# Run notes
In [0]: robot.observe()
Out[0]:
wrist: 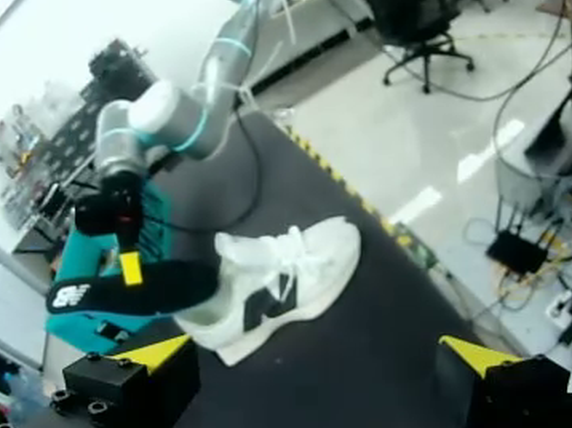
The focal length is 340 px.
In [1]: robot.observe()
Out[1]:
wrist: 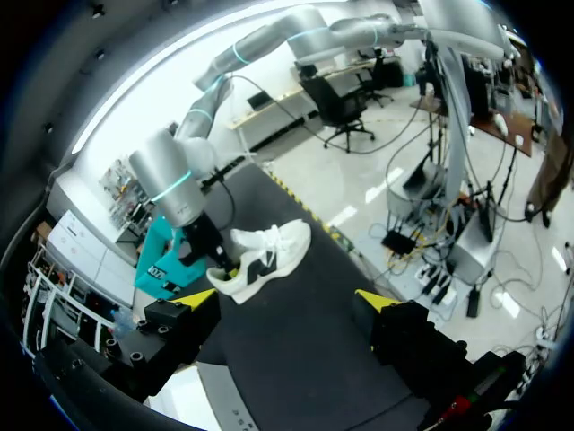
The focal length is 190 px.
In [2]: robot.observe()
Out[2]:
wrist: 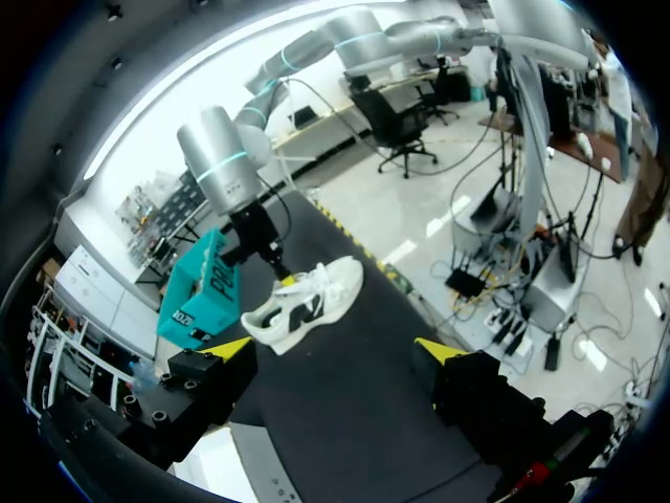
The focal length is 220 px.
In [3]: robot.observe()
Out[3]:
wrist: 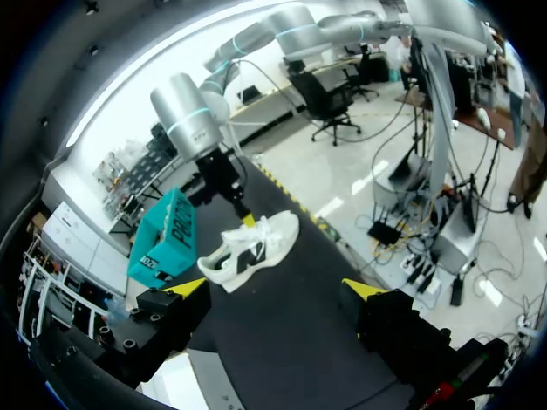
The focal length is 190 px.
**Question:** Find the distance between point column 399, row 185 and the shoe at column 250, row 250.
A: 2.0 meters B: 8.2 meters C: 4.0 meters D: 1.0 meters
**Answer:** D: 1.0 meters

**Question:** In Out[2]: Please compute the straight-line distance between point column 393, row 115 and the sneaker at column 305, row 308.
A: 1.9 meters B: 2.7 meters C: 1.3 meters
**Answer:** A: 1.9 meters

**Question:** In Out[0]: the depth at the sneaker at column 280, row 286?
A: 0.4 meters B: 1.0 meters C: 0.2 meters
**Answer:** A: 0.4 meters

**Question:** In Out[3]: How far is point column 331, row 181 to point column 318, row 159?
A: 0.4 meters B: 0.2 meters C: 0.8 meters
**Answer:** A: 0.4 meters

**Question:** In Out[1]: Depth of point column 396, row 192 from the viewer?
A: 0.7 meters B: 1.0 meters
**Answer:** B: 1.0 meters

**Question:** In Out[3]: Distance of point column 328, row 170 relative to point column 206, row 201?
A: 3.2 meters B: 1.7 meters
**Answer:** B: 1.7 meters

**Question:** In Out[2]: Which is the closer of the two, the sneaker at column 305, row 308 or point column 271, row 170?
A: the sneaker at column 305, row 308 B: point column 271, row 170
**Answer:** A: the sneaker at column 305, row 308

